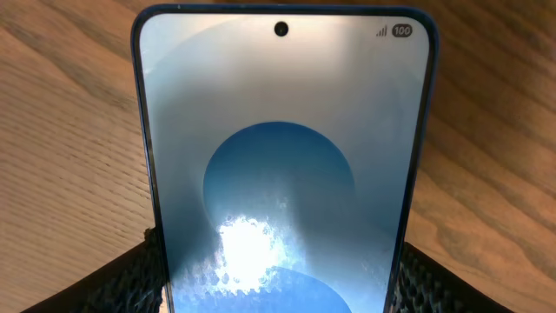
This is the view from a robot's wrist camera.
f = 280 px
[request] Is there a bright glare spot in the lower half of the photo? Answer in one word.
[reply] Yes
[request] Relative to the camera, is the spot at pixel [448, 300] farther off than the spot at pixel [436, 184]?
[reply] no
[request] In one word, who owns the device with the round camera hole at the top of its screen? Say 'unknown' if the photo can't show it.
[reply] Unknown
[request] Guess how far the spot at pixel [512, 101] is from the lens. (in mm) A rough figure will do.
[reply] 111 millimetres
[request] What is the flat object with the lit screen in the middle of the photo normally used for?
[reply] It is normally used for making calls, sending messages and running apps.
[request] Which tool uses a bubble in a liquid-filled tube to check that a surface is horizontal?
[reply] A spirit level
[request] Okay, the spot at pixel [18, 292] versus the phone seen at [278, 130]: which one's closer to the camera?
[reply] the phone seen at [278, 130]
